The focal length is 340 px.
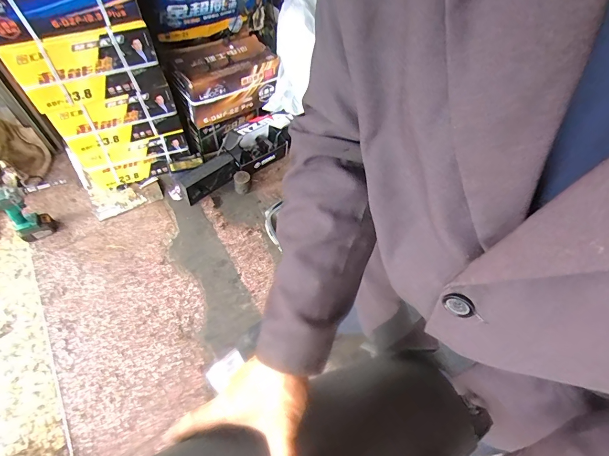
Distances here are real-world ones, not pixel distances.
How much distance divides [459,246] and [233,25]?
5.275ft

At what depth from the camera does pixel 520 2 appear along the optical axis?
136 mm

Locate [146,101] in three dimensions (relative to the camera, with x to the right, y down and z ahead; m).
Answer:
(-0.585, -0.471, 1.276)

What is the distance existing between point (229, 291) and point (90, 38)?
36.96 inches

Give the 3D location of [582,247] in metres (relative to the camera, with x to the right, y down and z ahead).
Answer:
(0.114, 0.008, 0.140)

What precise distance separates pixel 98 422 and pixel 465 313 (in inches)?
49.04

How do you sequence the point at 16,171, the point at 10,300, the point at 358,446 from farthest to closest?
the point at 16,171 → the point at 10,300 → the point at 358,446

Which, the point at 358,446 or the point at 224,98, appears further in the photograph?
the point at 224,98

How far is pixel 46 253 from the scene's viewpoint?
1.35m

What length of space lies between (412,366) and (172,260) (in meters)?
1.10

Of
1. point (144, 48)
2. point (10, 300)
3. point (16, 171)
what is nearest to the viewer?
point (144, 48)

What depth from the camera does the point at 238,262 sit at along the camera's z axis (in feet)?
4.51

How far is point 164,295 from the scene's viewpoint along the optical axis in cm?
128.4

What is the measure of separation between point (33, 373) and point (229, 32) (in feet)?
4.89

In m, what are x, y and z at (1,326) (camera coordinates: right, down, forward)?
(-1.054, 0.342, 1.196)

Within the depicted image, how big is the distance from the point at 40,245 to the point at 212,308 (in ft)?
2.47

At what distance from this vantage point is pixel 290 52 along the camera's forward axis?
1482 millimetres

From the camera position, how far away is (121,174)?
149.4 centimetres

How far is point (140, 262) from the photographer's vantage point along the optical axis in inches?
52.90

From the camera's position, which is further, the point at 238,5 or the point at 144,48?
the point at 238,5

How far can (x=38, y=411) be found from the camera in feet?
3.51

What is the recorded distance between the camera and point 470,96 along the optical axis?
16.0 centimetres
